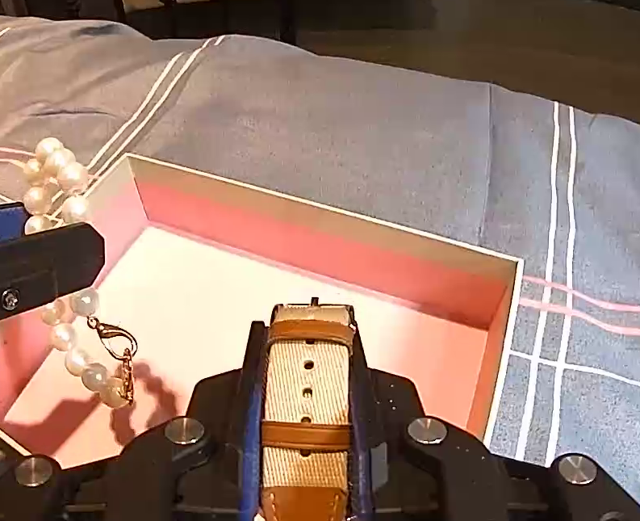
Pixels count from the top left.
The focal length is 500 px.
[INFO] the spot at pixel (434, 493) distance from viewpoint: 6.9 cm
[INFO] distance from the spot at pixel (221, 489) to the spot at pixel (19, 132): 39.6 cm
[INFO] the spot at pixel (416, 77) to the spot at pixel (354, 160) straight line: 13.3 cm
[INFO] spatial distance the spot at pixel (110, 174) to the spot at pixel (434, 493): 21.6 cm
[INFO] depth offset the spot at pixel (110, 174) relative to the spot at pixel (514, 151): -8.6 cm
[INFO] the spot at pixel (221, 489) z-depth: 6.9 cm
